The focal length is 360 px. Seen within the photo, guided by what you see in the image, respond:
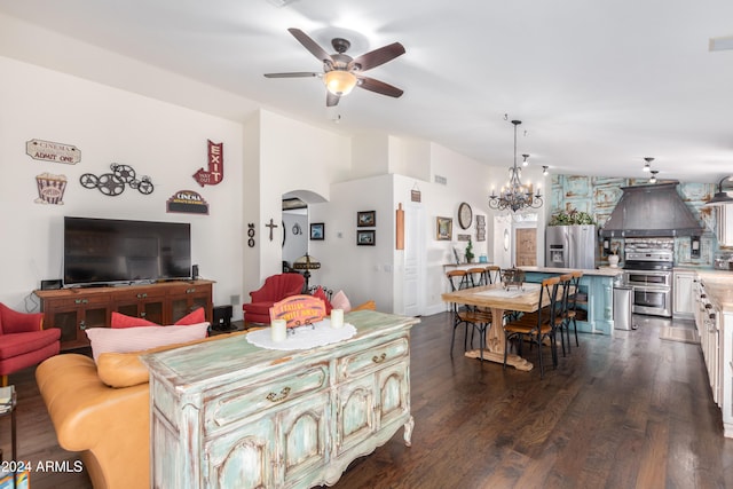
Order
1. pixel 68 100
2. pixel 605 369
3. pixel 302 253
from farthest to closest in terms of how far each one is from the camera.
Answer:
pixel 302 253 > pixel 68 100 > pixel 605 369

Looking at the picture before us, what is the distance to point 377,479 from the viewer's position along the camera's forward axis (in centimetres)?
210

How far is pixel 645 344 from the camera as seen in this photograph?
4.86 meters

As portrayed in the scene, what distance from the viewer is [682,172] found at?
20.5 feet

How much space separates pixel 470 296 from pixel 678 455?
6.89 feet

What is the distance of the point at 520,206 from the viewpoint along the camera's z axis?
203 inches

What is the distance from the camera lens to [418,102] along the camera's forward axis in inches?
189

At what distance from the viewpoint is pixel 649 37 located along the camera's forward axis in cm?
263

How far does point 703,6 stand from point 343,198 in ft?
18.2

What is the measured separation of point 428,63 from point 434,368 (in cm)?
316

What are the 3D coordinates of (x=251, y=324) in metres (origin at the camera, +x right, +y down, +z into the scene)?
(-1.73, 1.20, 5.45)

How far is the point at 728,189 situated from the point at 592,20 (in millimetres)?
6017

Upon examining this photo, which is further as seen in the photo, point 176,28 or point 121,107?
point 121,107

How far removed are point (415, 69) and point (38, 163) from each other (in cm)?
471

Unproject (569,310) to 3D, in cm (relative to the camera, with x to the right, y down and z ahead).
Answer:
(266, 87, 476)

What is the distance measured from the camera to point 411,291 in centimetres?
667

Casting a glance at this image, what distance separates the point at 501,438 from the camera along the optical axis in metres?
2.54

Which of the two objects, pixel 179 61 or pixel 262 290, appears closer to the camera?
pixel 179 61

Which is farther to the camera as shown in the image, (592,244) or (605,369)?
(592,244)

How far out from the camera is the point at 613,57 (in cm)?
299

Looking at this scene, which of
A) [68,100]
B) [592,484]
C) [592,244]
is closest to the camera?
[592,484]

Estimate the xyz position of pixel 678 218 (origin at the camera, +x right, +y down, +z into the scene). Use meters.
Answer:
(5.96, -0.50, 6.93)

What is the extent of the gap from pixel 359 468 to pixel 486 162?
25.1 ft
